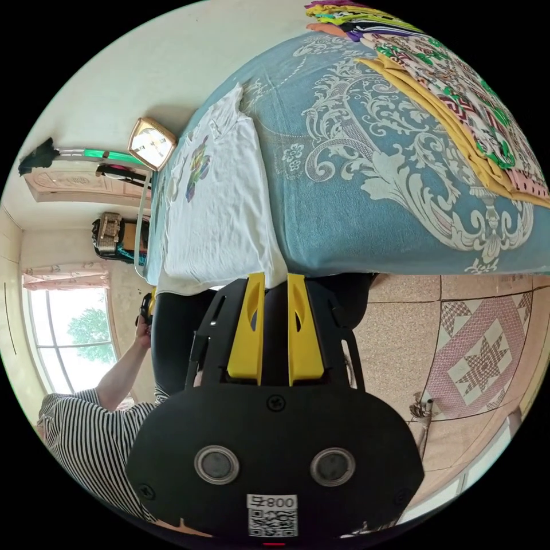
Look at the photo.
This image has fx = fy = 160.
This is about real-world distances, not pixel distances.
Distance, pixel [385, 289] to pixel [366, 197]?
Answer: roughly 750 mm
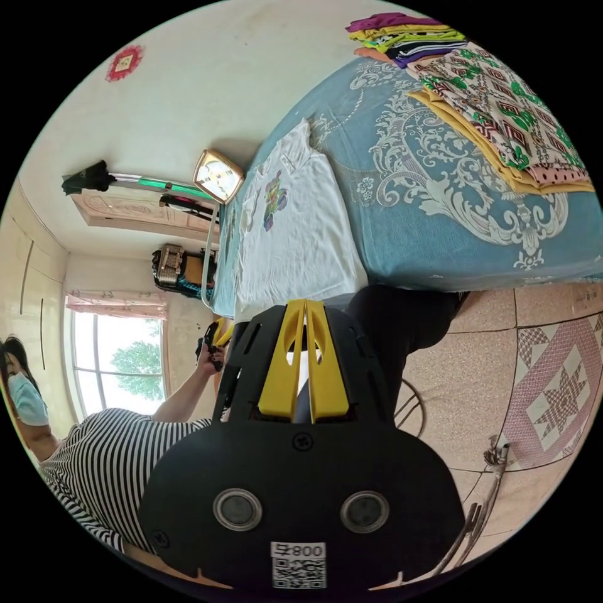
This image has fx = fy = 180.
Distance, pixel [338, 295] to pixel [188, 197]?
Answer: roughly 2028 mm
